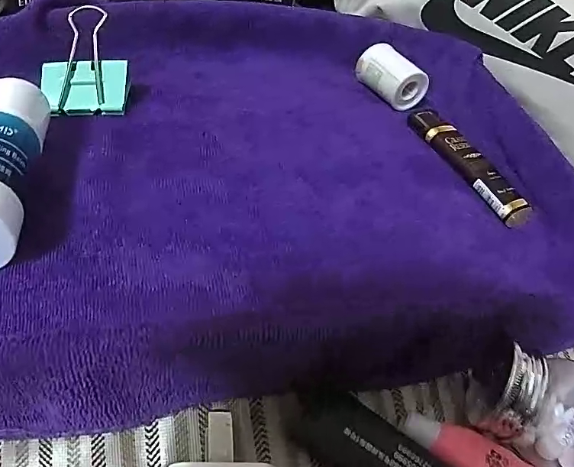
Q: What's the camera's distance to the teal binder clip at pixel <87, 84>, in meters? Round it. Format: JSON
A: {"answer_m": 0.20}
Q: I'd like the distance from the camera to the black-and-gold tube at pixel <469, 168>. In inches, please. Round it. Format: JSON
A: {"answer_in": 9}
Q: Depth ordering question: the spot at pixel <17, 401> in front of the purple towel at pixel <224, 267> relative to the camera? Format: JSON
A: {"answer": true}
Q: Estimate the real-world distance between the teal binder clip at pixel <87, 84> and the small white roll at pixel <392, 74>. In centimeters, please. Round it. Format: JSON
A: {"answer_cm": 16}
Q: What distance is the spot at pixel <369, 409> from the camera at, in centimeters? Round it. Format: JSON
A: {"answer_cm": 13}
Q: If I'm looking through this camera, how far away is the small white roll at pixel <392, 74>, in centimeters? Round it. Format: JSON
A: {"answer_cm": 25}
